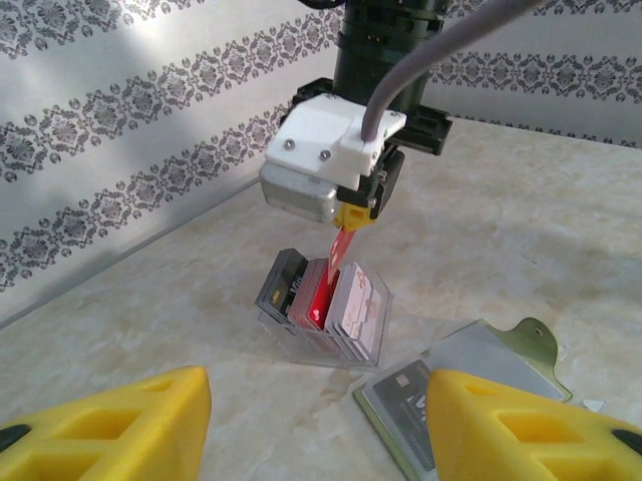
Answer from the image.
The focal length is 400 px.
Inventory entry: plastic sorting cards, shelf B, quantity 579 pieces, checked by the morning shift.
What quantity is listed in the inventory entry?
579 pieces
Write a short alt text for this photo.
A robot gripper holds a card above a clear holder of cards on a marbled surface.
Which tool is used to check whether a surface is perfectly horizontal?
A spirit level
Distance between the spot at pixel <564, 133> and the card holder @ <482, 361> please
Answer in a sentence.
A string stretched from the spot at pixel <564, 133> to the card holder @ <482, 361> would measure 58.6 centimetres.
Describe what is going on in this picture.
A robot arm with a white and black gripper holds a reddish card over a clear holder filled with cards on a pale, marbled surface. A green board with grey pieces on it lies nearby, and two yellow gripper fingers show at the bottom of the view. The wall behind has bands of dark ornate pattern.
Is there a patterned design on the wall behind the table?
Yes, there is.
